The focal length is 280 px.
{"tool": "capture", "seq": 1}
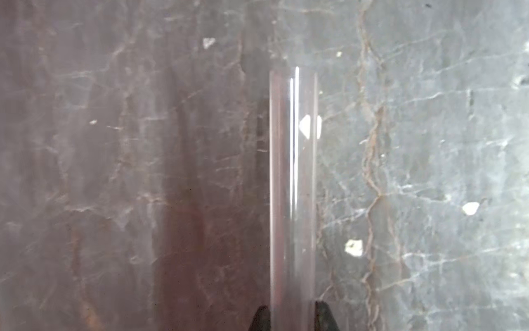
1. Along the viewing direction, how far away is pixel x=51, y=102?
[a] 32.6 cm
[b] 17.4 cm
b
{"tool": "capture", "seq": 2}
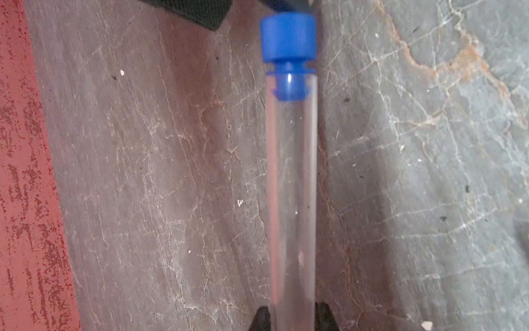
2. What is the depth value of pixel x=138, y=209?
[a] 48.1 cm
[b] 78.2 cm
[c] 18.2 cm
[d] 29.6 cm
d
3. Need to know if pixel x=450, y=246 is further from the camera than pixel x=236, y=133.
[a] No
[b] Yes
a
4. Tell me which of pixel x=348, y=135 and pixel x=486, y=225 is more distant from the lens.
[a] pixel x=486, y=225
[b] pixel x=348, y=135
b
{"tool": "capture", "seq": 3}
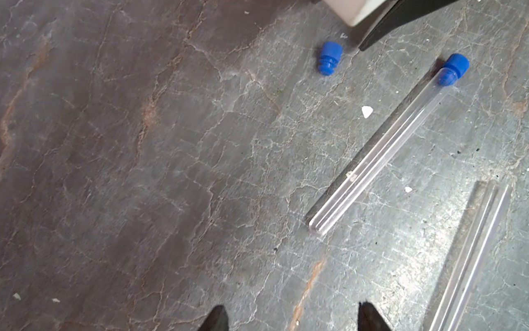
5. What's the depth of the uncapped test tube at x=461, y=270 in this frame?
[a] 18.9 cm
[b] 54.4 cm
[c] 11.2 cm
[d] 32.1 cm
a
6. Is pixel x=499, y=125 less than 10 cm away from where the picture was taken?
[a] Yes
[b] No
b
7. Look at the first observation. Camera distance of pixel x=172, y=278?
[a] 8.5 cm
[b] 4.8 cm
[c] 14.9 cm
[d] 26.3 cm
c
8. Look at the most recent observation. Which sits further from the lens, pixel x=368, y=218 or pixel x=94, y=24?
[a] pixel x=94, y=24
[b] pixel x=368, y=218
a
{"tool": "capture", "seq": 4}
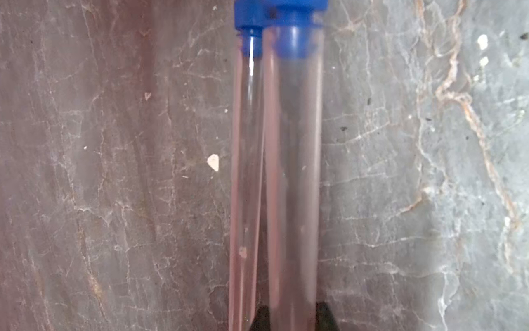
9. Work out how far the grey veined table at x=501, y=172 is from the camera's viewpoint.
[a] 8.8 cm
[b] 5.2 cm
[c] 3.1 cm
a
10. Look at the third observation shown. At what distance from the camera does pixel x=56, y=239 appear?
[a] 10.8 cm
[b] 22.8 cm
b
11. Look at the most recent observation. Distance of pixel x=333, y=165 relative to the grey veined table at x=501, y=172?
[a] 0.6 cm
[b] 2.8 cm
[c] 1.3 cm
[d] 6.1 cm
d
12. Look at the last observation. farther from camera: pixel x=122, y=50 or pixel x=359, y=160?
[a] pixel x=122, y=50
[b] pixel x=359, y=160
a
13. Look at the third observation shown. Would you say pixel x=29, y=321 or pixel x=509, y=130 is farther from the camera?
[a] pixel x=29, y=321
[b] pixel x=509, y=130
a
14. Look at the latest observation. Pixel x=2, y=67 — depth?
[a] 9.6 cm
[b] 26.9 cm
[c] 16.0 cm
b
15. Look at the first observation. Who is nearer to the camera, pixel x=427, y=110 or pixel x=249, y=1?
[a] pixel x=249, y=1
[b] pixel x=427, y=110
b
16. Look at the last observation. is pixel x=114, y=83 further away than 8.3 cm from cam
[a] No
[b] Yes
b
